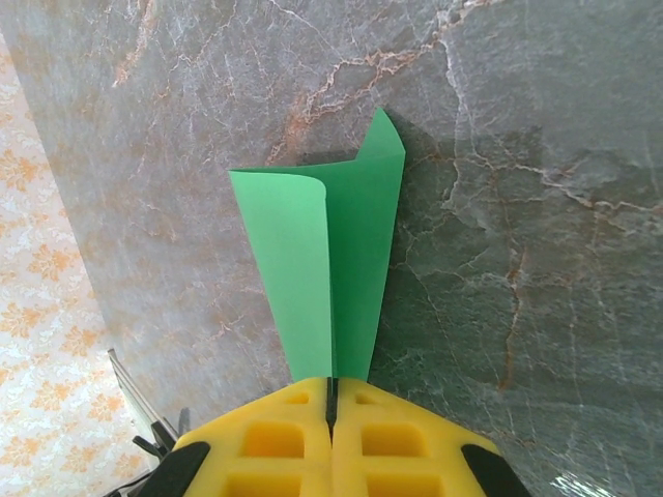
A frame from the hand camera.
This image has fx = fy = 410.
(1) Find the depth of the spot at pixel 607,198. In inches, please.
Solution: 3.0in
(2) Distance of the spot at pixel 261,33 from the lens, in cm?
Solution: 13.5cm
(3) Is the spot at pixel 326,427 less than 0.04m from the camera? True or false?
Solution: false
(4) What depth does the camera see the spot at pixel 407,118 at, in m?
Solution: 0.104m
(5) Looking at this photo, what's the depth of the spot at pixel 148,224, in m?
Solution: 0.295m
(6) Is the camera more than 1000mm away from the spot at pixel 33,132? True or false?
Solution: false
